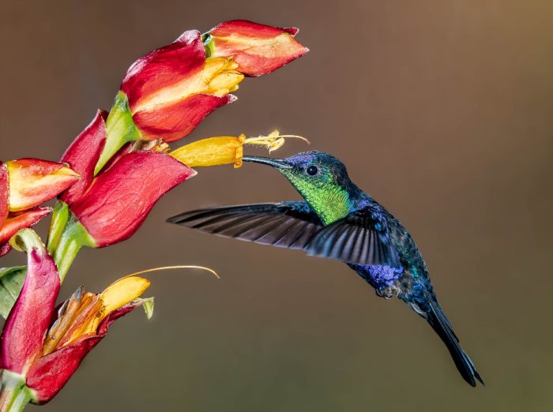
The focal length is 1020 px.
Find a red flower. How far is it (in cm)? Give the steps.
Location: (108, 192)
Edges: (51, 252), (156, 142)
Apparent span = √((156 − 51)² + (252 − 142)²) = 152 px
Actual span ≈ 3.9 cm
Depth = focal length × actual span / apparent span = 1020 × 3.9 / 152 = 26.2 cm
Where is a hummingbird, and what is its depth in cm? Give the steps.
Location: (338, 236)
Edges: (243, 160), (483, 383)
Apparent span = √((483 − 243)² + (383 − 160)²) = 328 px
Actual span ≈ 11.2 cm
Depth = focal length × actual span / apparent span = 1020 × 11.2 / 328 = 34.8 cm
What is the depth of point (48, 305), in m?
0.247
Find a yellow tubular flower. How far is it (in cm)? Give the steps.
Location: (226, 149)
Edges: (169, 154), (306, 140)
Apparent span = √((306 − 169)² + (154 − 140)²) = 138 px
Actual span ≈ 3.9 cm
Depth = focal length × actual span / apparent span = 1020 × 3.9 / 138 = 28.8 cm
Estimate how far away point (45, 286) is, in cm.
24.6
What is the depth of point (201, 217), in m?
0.312
